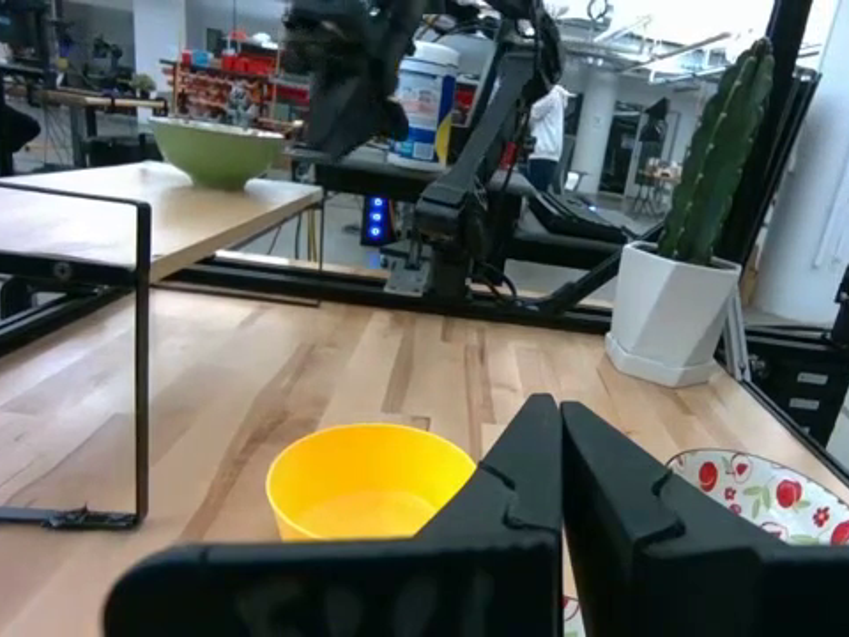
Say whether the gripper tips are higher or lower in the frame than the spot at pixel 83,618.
higher
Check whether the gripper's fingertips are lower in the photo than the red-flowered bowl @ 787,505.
no
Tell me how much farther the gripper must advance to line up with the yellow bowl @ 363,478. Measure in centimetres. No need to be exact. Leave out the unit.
25
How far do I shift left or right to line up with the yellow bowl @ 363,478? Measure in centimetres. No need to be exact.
left: 12
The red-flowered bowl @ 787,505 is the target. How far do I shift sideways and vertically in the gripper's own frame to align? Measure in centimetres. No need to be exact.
right: 17, then down: 19
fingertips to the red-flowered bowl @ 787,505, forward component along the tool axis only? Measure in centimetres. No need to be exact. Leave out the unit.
22
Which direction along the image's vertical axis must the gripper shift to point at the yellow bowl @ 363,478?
down
